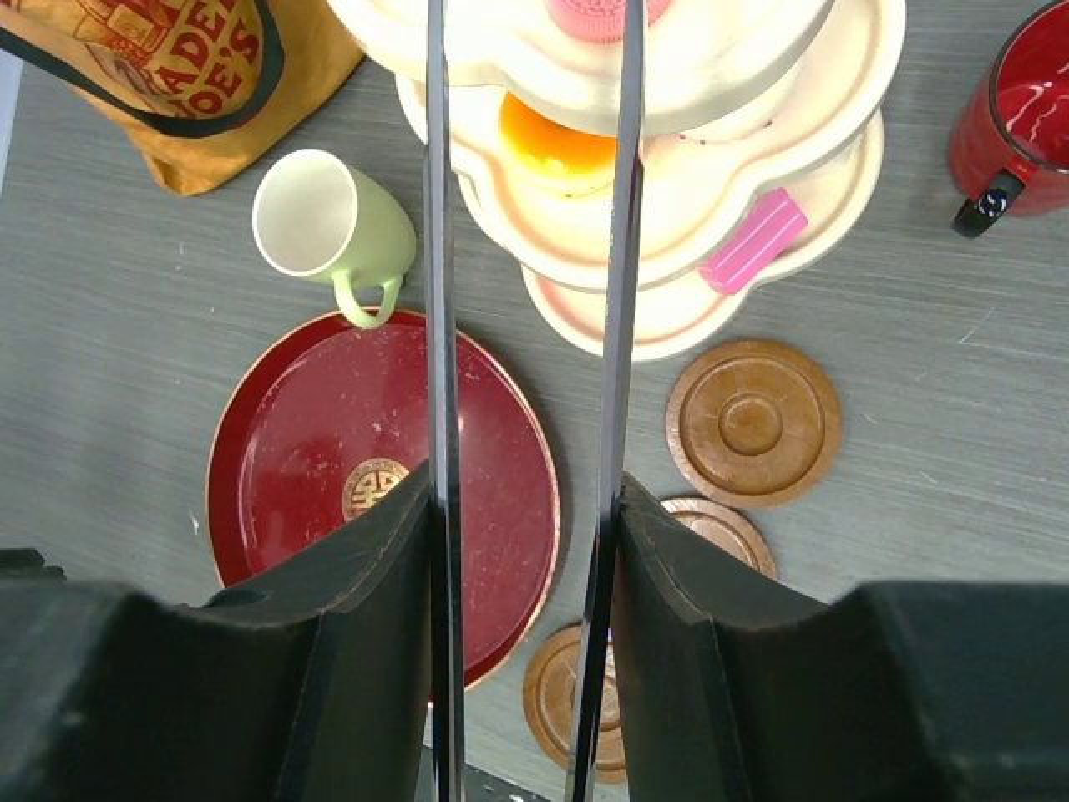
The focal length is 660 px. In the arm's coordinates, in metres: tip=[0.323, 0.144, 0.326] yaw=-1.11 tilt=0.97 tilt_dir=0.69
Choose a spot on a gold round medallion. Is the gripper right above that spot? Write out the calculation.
Gold round medallion: at (373, 477)
Spot straight below the gripper: (676, 451)
Error right in the image ≈ -0.233 m
Error up in the image ≈ -0.022 m
Image right, in the arm's axes = (cos(yaw), sin(yaw)) = (cos(-1.11), sin(-1.11)) = (0.445, -0.896)
Image up, in the arm's axes = (-sin(yaw), cos(yaw)) = (0.896, 0.445)
Move = error right * image right + error up * image up = -0.233 * (0.445, -0.896) + (-0.022) * (0.896, 0.445) = (-0.123, 0.199) m
Target = tip + move = (0.323, 0.144) + (-0.123, 0.199) = (0.200, 0.343) m
Distance to move = sqrt((-0.123)^2 + 0.199^2) = 0.234 m
Lined up (within 0.02 m)? 0.234 >= 0.02, so no
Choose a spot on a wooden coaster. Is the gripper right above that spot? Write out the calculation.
Wooden coaster: at (755, 418)
Spot straight below the gripper: (676, 451)
Error right in the image ≈ 0.051 m
Error up in the image ≈ 0.023 m
Image right, in the arm's axes = (cos(yaw), sin(yaw)) = (cos(-1.11), sin(-1.11)) = (0.445, -0.896)
Image up, in the arm's axes = (-sin(yaw), cos(yaw)) = (0.896, 0.445)
Move = error right * image right + error up * image up = 0.051 * (0.445, -0.896) + 0.023 * (0.896, 0.445) = (0.043, -0.035) m
Target = tip + move = (0.323, 0.144) + (0.043, -0.035) = (0.366, 0.109) m
Distance to move = sqrt(0.043^2 + (-0.035)^2) = 0.055 m
Lined up (within 0.02 m)? 0.055 >= 0.02, so no
